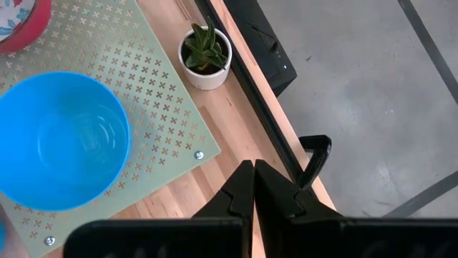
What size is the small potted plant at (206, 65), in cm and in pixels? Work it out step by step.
True span ~ 9.1 cm
Edge pixels: (203, 26), (208, 88)
Apparent span = sqrt((208 - 203)**2 + (88 - 26)**2) = 62 px
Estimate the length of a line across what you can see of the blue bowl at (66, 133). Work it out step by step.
True span ~ 11.9 cm
Edge pixels: (65, 72), (65, 209)
Apparent span = 209 - 72 = 137 px
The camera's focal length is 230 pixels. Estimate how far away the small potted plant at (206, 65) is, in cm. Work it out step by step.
Depth = focal length * true span / apparent span = 230 * 9.1 / 62 = 33.8 cm
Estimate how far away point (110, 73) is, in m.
0.251
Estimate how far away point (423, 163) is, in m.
1.294
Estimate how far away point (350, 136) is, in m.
1.282
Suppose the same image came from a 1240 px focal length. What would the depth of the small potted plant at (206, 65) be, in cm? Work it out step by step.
Depth = focal length * true span / apparent span = 1240 * 9.1 / 62 = 182.0 cm
